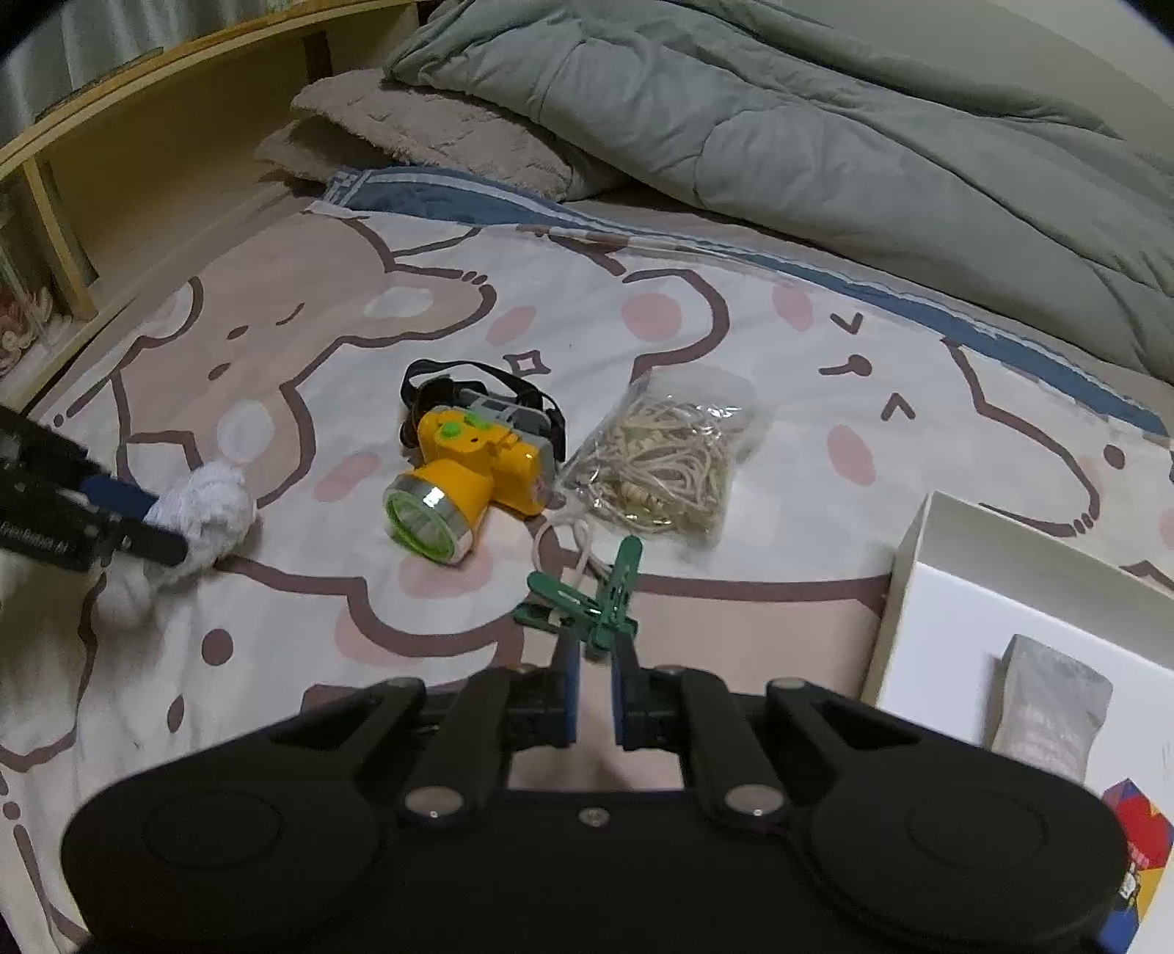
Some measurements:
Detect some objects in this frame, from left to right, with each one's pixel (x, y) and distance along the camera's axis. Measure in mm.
- beige pillow: [356, 119]; 489 mm
- yellow headlamp: [473, 459]; 256 mm
- green clothespin: [595, 620]; 230 mm
- clear plastic bag: [665, 459]; 271 mm

